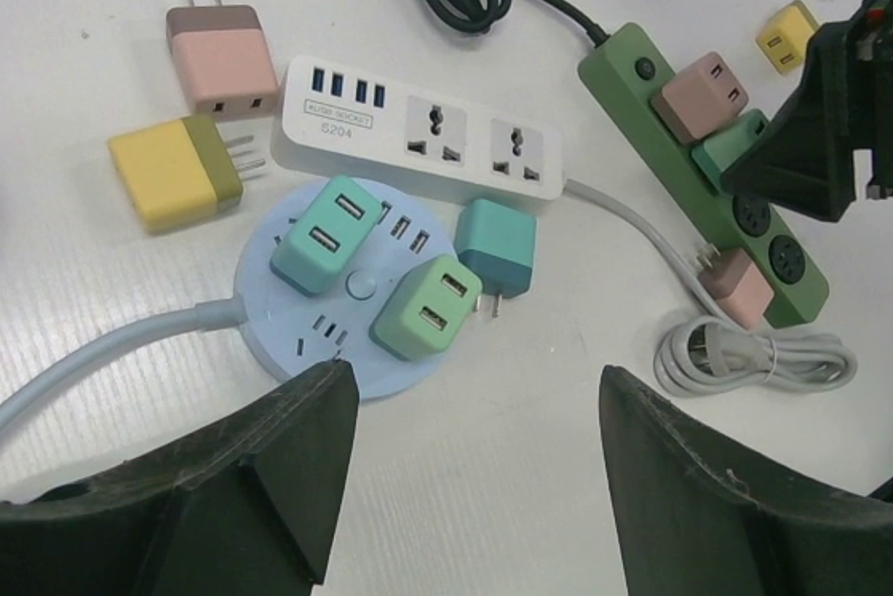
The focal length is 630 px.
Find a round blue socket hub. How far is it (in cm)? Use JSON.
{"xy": [293, 329], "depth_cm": 27.9}
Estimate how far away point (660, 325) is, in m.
0.41
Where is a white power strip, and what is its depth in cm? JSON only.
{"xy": [353, 122], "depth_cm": 30.8}
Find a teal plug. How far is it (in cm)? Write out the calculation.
Pixel: (333, 227)
Endpoints: (291, 283), (362, 188)
Span in the image = √((362 − 291)² + (283 − 188)²) = 119 px
True span ≈ 5.1 cm
Depth = focal length × true span ÷ span in the image = 630 × 5.1 ÷ 119 = 27.0 cm
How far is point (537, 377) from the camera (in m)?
0.36
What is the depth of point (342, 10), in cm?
35.0
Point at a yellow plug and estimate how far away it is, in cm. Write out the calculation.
Pixel: (783, 39)
Endpoints: (767, 55), (815, 19)
Span in the image = √((815 − 767)² + (55 − 19)²) = 60 px
True span ≈ 4.7 cm
Depth = focal length × true span ÷ span in the image = 630 × 4.7 ÷ 60 = 49.4 cm
